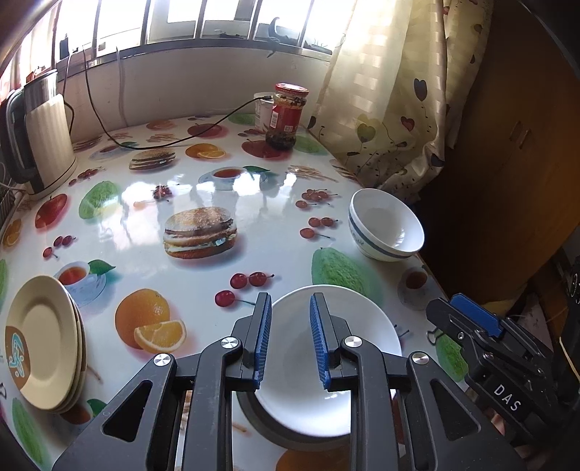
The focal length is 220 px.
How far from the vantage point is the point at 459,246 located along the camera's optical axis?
76.2 cm

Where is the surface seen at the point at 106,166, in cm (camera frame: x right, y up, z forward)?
(-35.0, 14.6, 30.2)

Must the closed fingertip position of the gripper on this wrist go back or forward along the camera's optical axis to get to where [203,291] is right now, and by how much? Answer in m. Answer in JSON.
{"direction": "forward", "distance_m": 0.083}

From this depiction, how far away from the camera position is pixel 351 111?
18.94 inches

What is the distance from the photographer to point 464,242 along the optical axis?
73.8 cm

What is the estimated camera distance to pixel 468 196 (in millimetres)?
685

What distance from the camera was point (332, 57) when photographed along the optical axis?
42.1 cm

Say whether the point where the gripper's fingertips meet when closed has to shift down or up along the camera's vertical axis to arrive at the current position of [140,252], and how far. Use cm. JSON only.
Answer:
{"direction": "up", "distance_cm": 2.3}

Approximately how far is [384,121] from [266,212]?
0.457 m

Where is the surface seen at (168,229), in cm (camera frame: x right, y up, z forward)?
(-15.1, 1.7, 25.1)

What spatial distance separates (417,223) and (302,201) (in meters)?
0.175

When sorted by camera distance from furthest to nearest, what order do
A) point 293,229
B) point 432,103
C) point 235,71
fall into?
1. point 235,71
2. point 432,103
3. point 293,229

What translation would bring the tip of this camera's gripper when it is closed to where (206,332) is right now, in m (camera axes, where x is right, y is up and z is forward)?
(-0.077, -0.050, 0.057)

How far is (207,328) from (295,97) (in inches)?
15.56

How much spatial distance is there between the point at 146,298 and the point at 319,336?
192 millimetres

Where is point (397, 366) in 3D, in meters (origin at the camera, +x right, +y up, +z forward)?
(0.039, -0.045, 0.064)

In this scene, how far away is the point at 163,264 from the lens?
0.220 meters

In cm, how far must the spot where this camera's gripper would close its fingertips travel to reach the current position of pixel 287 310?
2.6

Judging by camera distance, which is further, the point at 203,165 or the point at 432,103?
the point at 432,103

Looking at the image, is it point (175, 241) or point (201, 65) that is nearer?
point (175, 241)

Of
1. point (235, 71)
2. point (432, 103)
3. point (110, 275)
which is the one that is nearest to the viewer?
point (110, 275)

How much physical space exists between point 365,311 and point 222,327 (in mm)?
131

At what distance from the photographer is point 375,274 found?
0.276 meters

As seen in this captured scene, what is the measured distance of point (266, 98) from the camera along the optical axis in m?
0.415

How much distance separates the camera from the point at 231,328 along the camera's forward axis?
19.7cm

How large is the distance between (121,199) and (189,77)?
1.241 feet

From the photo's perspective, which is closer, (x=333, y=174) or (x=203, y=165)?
(x=203, y=165)
